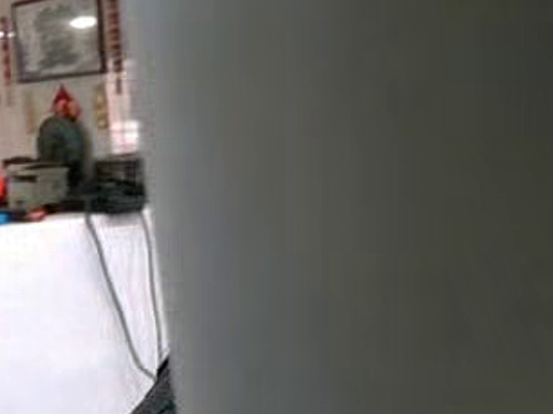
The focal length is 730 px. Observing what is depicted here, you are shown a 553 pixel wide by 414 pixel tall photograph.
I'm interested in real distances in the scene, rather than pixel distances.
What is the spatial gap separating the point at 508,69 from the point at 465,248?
0.038 ft

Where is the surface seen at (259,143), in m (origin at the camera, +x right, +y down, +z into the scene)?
(-0.001, -0.004, 0.049)

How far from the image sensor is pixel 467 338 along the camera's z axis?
4.7 centimetres

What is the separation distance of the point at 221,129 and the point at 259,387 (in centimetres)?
1.9

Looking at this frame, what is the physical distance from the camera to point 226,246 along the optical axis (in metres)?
0.052

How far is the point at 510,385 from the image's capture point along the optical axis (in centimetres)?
4.8

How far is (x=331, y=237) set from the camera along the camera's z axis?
0.048 metres

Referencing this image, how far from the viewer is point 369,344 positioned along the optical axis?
4.9cm

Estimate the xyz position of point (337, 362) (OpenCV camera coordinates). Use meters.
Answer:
(0.004, 0.011, 0.051)

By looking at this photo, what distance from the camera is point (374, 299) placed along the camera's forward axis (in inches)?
1.91

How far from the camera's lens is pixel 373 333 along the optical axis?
0.161 ft

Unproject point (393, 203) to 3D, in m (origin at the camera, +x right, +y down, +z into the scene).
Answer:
(0.008, 0.000, 0.046)

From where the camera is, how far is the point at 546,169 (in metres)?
0.044

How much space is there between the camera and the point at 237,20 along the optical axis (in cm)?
4.7
